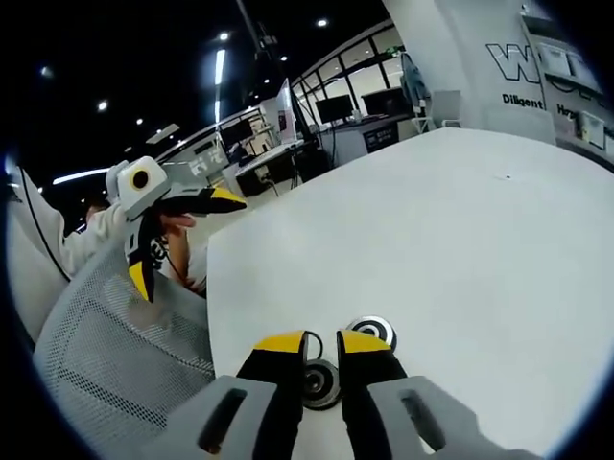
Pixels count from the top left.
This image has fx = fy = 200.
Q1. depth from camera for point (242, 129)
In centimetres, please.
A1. 325.3 centimetres.

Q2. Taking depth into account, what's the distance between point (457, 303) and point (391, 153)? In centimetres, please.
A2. 57.5 centimetres.

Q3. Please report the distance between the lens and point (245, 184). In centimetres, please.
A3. 389.8 centimetres.

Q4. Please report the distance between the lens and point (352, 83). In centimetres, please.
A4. 339.4 centimetres.

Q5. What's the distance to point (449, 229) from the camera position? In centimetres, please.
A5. 23.1 centimetres.

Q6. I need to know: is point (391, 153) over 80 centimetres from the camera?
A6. No.

